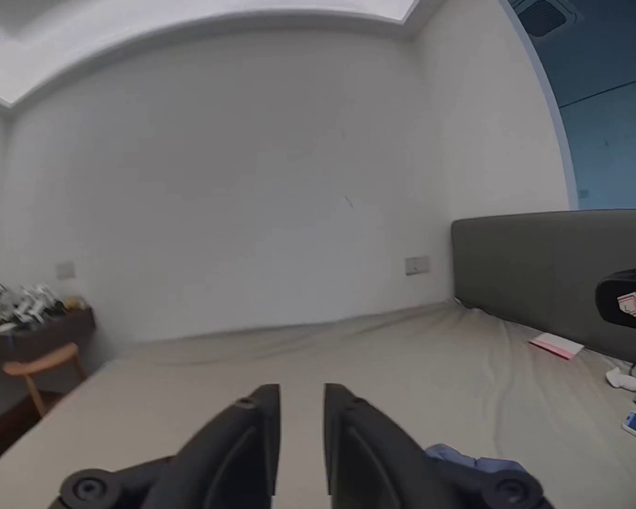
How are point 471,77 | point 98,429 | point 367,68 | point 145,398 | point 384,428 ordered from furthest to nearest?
point 367,68 > point 471,77 > point 145,398 > point 98,429 > point 384,428

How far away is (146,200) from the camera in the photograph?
4.109ft

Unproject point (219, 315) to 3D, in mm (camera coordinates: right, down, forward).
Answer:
(-538, 329, 1351)

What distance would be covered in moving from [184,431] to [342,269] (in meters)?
1.11

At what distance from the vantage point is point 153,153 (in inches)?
49.05

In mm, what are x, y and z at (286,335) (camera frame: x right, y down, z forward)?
(-156, 405, 1271)

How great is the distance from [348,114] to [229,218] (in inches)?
36.03

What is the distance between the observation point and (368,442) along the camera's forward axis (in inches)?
2.50

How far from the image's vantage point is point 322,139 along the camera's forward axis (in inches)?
55.62

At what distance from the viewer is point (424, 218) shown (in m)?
1.53

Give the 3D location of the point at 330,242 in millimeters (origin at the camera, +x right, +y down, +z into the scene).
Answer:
(66, -65, 1439)

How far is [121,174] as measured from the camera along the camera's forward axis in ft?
3.98

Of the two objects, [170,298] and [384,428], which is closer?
[384,428]

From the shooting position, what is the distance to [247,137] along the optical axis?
52.73 inches

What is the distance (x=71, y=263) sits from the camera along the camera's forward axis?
46.00 inches

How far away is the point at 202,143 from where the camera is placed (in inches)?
51.03

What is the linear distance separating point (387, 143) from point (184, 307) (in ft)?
4.95

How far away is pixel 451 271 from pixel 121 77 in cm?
252.7

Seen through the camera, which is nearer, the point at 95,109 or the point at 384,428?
the point at 384,428

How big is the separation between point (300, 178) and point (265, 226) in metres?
0.33

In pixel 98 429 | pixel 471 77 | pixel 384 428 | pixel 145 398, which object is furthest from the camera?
pixel 471 77

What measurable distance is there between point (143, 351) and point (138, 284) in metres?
0.39

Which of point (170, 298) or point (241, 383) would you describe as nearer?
point (241, 383)
